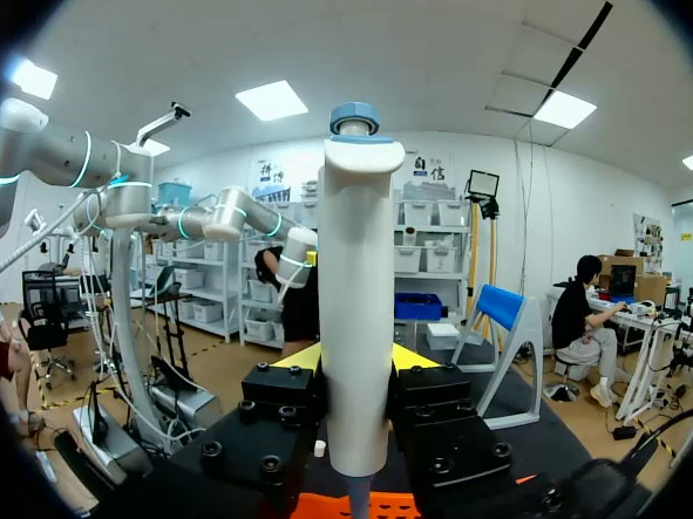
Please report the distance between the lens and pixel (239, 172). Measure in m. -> Around 3.21 m.
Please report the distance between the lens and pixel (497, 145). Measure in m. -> Around 2.38 m.
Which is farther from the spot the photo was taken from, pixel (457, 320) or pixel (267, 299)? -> Pixel (267, 299).
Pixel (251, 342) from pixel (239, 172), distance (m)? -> Around 2.34 m.
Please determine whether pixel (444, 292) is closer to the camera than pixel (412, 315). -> No.
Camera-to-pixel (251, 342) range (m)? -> Around 2.68 m.
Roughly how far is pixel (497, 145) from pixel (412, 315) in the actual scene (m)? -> Around 2.29 m.
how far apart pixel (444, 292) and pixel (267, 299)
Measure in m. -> Around 1.93 m.
